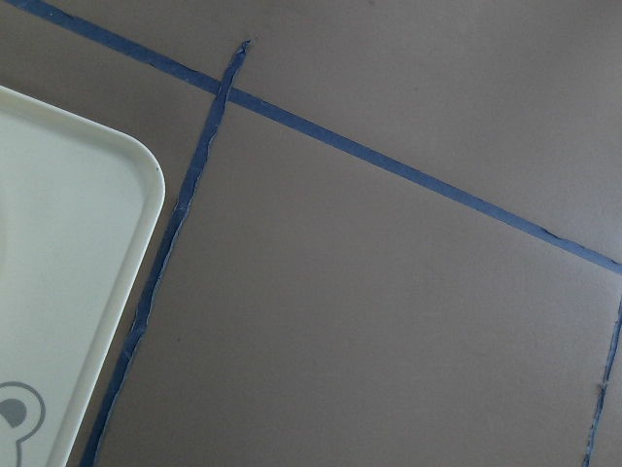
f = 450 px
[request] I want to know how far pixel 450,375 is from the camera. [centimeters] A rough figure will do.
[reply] Roughly 36 centimeters.
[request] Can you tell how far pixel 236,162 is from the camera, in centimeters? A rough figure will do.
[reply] Approximately 31 centimeters.
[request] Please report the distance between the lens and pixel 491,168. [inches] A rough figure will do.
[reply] 15 inches, roughly.
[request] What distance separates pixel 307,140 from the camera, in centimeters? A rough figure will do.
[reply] 32 centimeters or so.
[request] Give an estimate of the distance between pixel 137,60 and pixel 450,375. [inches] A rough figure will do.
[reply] Roughly 13 inches in a straight line.
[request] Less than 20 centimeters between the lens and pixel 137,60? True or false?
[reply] false
